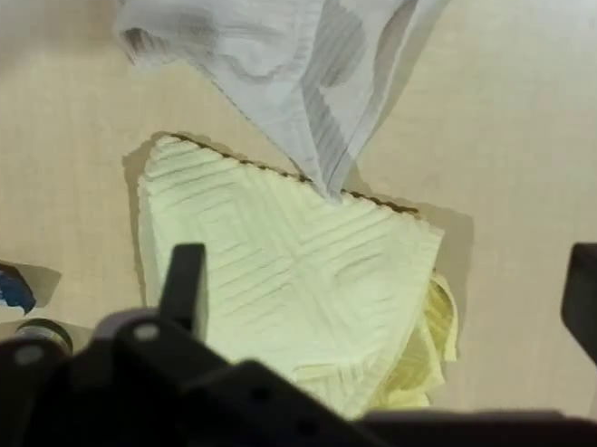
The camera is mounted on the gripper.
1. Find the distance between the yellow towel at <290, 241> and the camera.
458 millimeters or so.
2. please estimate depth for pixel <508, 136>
Estimated at 456 millimeters.
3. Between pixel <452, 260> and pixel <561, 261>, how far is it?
I'd say 78 millimeters.
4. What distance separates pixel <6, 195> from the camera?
491 millimeters, roughly.
